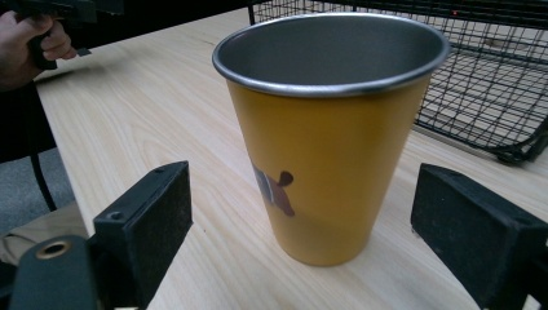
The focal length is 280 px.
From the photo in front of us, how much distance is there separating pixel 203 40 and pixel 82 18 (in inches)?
8.14

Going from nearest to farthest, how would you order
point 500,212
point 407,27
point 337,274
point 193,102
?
point 500,212 → point 407,27 → point 337,274 → point 193,102

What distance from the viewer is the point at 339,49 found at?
5.66 inches

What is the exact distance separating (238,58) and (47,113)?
33.8 centimetres

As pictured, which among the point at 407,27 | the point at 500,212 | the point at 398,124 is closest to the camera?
the point at 500,212

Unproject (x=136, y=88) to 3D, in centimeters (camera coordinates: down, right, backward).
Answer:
(-8.8, -18.2, -37.1)

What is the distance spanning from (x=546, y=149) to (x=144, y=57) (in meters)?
0.520

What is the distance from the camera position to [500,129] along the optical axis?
23.1cm

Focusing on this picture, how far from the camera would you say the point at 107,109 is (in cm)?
33.2

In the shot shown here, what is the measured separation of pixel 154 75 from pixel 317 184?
1.210 feet

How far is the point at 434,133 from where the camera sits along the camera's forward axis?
23.9cm

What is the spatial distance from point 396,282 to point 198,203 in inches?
5.33

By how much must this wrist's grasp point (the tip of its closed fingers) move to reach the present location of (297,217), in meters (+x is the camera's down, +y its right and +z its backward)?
(0.022, 0.002, -0.016)

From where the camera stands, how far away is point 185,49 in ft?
1.579

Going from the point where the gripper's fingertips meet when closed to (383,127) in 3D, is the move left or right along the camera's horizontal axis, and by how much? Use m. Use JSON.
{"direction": "right", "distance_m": 0.027}

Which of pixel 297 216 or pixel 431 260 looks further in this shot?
pixel 431 260

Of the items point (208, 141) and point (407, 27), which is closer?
point (407, 27)

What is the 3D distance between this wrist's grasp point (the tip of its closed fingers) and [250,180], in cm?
10.9

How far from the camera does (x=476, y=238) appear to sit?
0.223ft

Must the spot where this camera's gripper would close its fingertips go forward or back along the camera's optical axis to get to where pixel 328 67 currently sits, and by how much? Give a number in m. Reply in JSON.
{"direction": "forward", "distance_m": 0.036}

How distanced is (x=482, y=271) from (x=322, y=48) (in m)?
0.117

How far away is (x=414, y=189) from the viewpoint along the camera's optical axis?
194mm

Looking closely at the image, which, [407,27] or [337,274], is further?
[337,274]

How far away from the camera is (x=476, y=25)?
43.0 centimetres

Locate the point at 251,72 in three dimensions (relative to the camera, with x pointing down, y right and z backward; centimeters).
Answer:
(-3.9, -1.1, -13.4)

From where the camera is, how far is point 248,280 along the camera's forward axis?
155 millimetres

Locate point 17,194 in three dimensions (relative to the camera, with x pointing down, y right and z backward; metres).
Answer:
(0.170, -1.100, -1.198)
